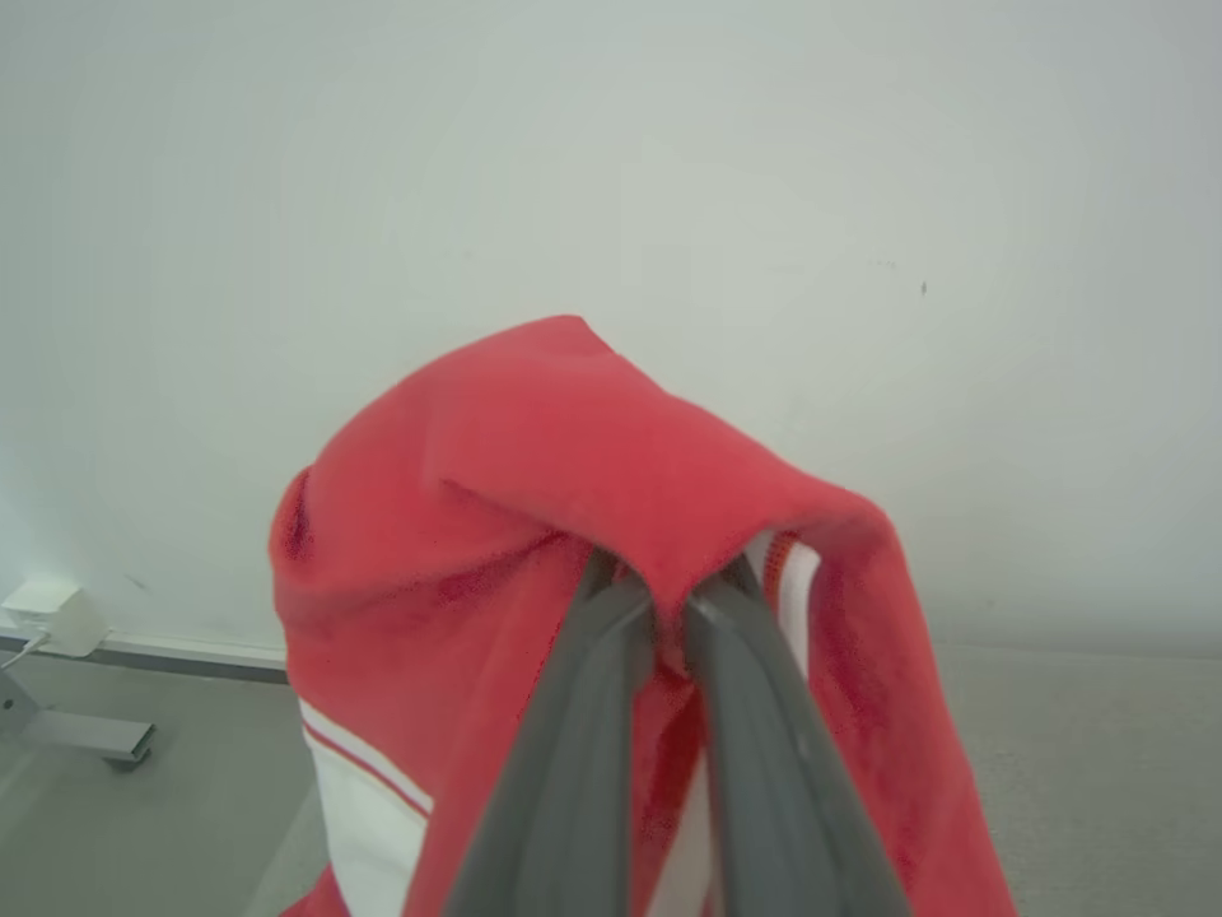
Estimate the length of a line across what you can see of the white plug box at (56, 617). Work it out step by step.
Actual span ≈ 10.4 cm
Opposite edges: (27, 582), (86, 653)
Apparent span = √((86 − 27)² + (653 − 582)²) = 92 px
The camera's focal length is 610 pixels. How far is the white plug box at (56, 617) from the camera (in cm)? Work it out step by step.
Depth = focal length × actual span / apparent span = 610 × 10.4 / 92 = 69.0 cm
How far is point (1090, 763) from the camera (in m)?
0.429
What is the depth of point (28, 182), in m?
0.434
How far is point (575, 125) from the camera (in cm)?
40.7
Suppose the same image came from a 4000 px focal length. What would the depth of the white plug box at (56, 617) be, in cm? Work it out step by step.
Depth = focal length × actual span / apparent span = 4000 × 10.4 / 92 = 452.2 cm
